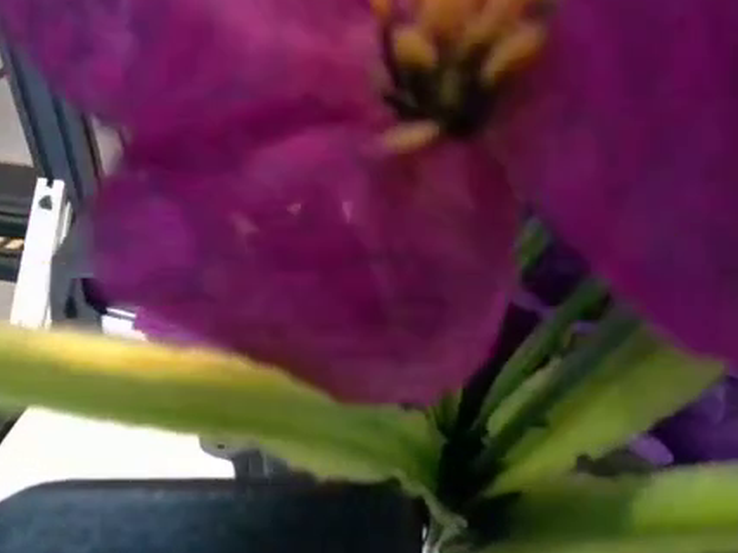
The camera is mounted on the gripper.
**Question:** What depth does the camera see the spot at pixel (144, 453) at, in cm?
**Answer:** 35 cm

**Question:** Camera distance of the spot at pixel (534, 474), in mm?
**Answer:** 61 mm

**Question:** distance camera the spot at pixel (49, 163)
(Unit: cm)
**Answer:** 37 cm

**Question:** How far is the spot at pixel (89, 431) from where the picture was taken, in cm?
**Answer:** 36 cm

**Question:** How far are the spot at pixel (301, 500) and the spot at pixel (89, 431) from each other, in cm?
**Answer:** 37 cm

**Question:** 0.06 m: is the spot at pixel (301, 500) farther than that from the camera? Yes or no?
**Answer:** no

